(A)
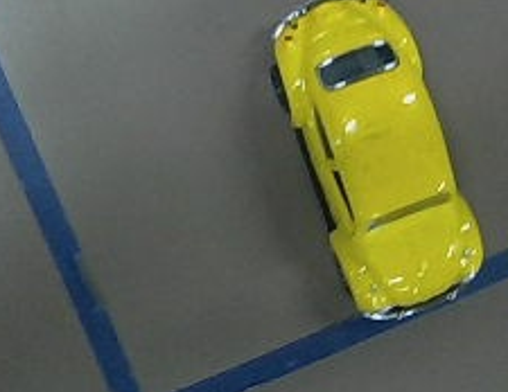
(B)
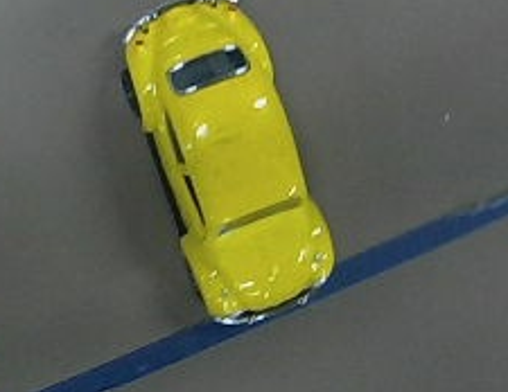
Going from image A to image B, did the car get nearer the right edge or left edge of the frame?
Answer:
left edge
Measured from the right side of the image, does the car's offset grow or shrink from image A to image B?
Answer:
grow
